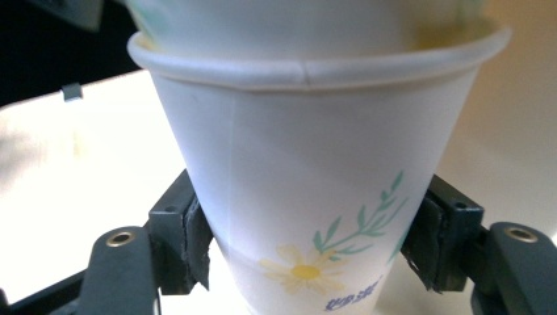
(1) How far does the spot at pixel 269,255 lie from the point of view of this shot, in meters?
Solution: approximately 0.065 m
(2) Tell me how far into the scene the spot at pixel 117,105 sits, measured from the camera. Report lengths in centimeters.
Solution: approximately 33.1 cm
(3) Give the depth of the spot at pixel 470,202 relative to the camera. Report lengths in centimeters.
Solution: approximately 7.1 cm
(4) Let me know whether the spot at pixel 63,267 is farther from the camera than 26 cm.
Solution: no
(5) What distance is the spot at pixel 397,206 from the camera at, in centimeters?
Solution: approximately 6.0 cm
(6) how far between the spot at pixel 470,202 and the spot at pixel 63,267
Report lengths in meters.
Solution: approximately 0.214 m
